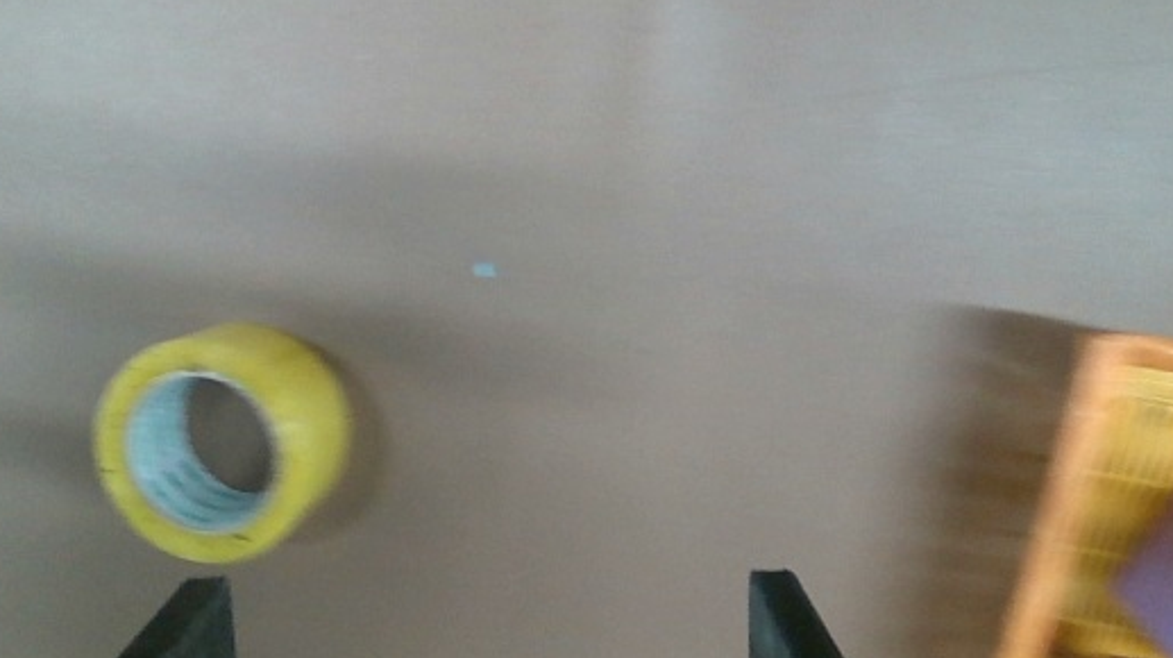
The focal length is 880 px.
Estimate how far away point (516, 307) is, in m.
0.435
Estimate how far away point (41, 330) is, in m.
0.470
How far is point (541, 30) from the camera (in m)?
0.420
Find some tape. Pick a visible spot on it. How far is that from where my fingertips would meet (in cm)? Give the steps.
Where the fingertips would meet: at (494, 586), depth ≈ 16.4 cm
Tape: at (175, 502), depth ≈ 43.0 cm
Ahead = object depth − fingertip depth = 43.0 − 16.4 = 26.6 cm
Right of the fingertips ≈ -17.4 cm
Down from the fingertips ≈ 5.6 cm
Straight-line distance = √(ahead² + right² + down²) = √(26.6² + (-17.4)² + 5.6²) = 32.3 cm
